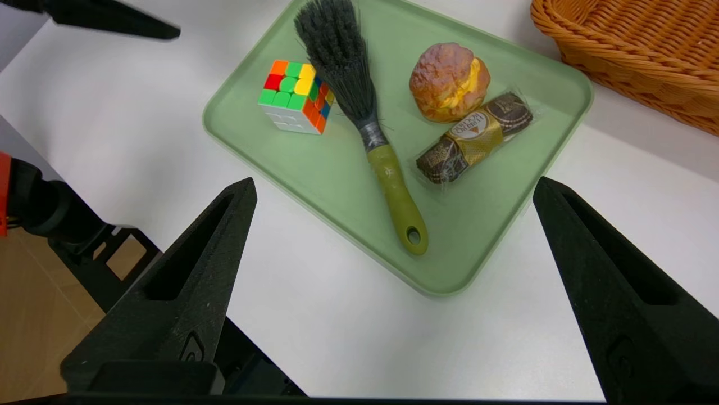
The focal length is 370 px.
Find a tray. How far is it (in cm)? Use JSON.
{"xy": [315, 165], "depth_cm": 40.8}
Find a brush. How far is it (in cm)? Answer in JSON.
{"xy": [326, 20], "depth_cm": 38.2}
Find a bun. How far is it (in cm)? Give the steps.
Pixel: (450, 73)
Edges: (425, 50), (469, 111)
Span in the image = sqrt((469 - 425)^2 + (111 - 50)^2) = 75 px
Real span ≈ 7.2 cm
Distance from the camera = focal length * real span / span in the image = 370 * 7.2 / 75 = 35.5 cm
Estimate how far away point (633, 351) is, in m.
0.070
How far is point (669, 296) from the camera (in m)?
0.072
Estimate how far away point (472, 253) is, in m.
0.340
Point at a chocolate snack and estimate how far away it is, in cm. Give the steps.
Pixel: (500, 118)
Edges: (424, 174), (523, 101)
Span in the image = sqrt((523 - 424)^2 + (174 - 101)^2) = 123 px
Real span ≈ 11.5 cm
Distance from the camera = focal length * real span / span in the image = 370 * 11.5 / 123 = 34.6 cm
